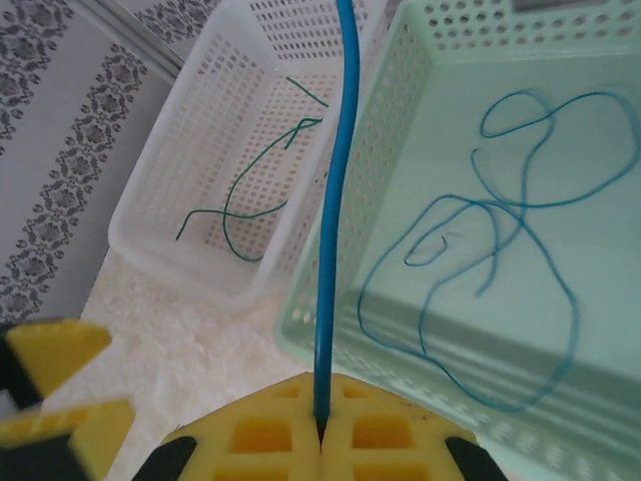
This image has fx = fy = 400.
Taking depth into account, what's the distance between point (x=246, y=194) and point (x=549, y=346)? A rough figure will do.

Taking depth into account, point (x=246, y=194) and point (x=549, y=346) are 0.36 m apart.

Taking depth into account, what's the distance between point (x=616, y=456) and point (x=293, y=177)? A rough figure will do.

Taking depth into account, point (x=616, y=456) and point (x=293, y=177) are 0.37 m apart.

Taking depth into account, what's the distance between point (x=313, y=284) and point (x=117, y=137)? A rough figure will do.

Taking depth into account, point (x=313, y=284) and point (x=117, y=137) are 0.55 m apart.

